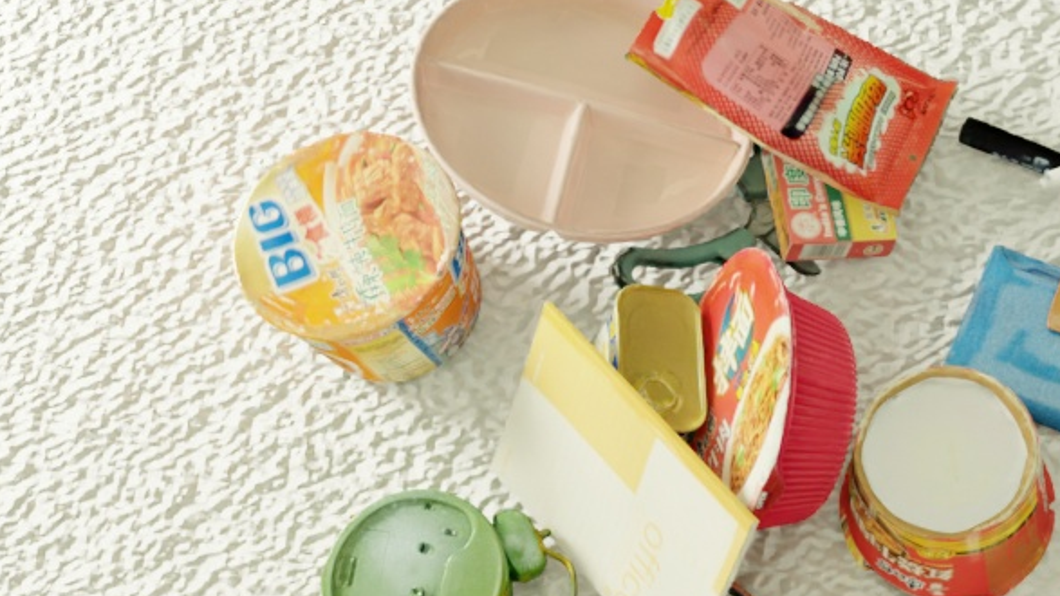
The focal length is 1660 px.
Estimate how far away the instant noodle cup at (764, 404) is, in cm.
102.0
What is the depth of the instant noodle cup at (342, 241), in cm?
110.4
